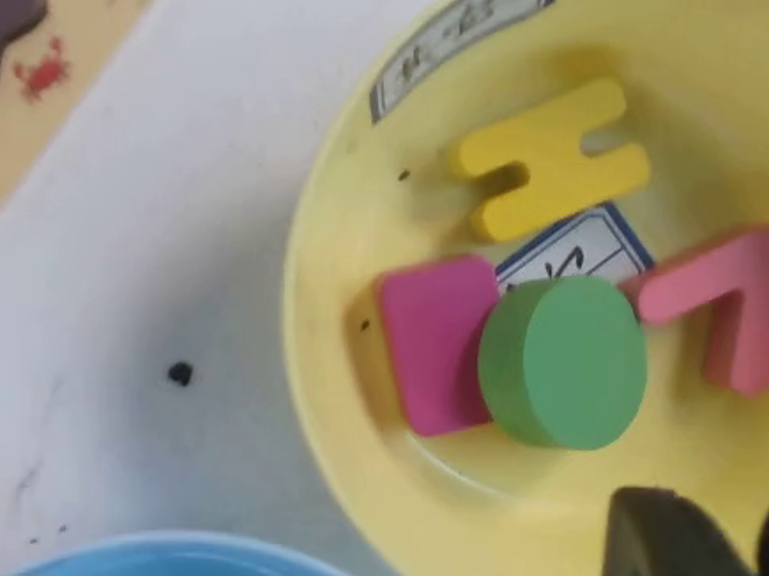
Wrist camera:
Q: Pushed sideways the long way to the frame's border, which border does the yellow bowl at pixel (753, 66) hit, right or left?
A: left
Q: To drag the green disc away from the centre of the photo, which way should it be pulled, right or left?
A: right
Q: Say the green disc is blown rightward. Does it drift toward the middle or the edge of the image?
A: the edge
